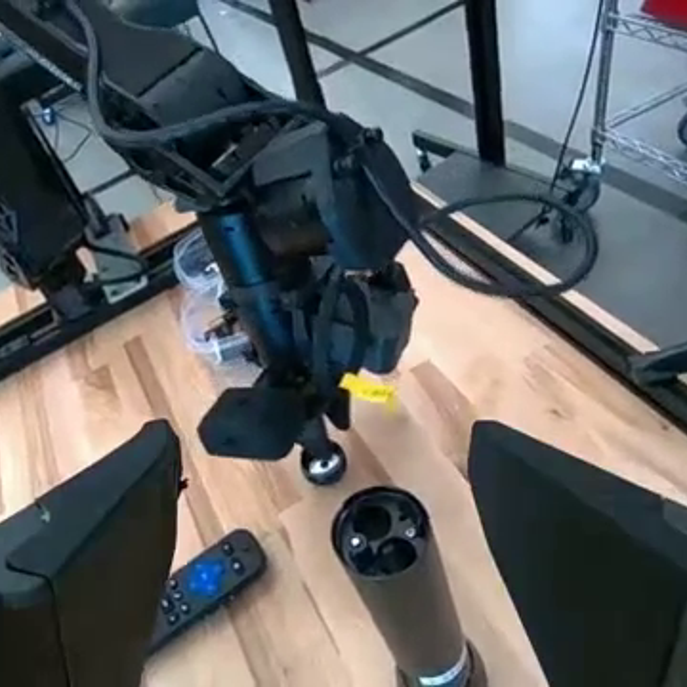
Q: How far is the battery near (323, 464) beyond where the jaws currently end, along the gripper axis? Tell me briefly.
A: Around 31.2 centimetres to go.
Q: Vertically, in the gripper's view, how far is the battery near (323, 464) from the jaws' center line? Tell me briefly.
A: Nudge it 19.6 centimetres down.
